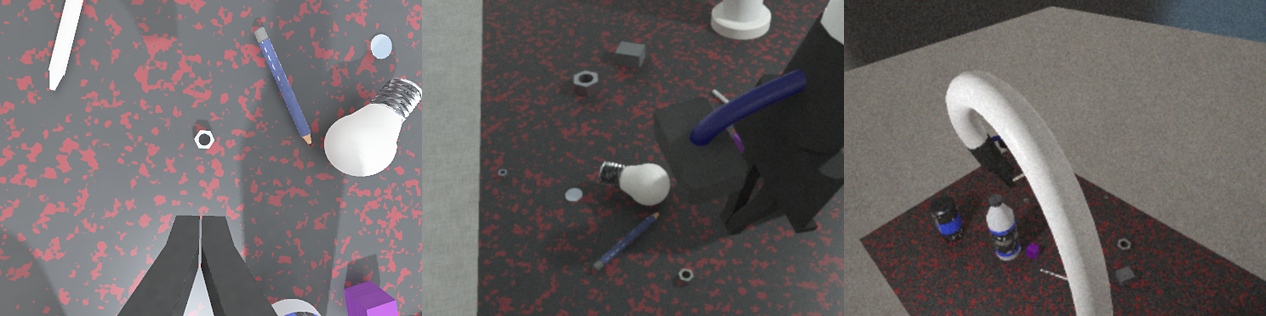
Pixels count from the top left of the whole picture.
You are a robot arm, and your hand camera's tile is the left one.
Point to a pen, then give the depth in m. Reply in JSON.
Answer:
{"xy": [283, 84], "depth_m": 0.194}

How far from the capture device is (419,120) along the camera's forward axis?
8.97 inches

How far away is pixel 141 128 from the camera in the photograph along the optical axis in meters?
0.188

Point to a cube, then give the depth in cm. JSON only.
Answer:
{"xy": [372, 310], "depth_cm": 21.1}

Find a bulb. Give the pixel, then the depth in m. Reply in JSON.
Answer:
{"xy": [372, 130], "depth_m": 0.174}

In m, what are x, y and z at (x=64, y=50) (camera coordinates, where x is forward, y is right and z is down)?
(0.164, -0.094, -0.069)

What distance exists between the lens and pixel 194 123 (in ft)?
0.636

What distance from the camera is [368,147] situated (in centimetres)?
17.3

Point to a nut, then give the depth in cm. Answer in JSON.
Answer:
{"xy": [209, 142], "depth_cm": 19.1}

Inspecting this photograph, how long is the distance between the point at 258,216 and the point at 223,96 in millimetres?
97

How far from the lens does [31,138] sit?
0.577 ft

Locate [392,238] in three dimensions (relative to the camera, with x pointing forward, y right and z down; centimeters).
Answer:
(23.8, 15.7, 6.9)

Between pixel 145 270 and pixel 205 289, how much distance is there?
0.049 m

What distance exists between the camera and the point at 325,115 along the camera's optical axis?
8.33 inches

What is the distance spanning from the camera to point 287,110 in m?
0.205

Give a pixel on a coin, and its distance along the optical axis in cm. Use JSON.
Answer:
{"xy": [380, 46], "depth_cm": 21.0}

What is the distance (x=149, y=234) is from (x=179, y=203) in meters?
0.031

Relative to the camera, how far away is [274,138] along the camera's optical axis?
0.207 meters
